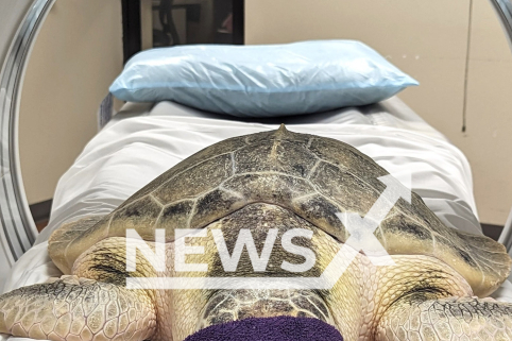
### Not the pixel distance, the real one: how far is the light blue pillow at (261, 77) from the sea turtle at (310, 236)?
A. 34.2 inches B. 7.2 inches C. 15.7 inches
A

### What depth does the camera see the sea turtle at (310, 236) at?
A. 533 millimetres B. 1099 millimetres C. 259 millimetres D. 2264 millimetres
B

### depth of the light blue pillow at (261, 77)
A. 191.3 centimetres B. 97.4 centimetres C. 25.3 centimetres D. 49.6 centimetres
A

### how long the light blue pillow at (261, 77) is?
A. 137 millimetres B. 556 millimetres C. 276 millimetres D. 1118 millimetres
B

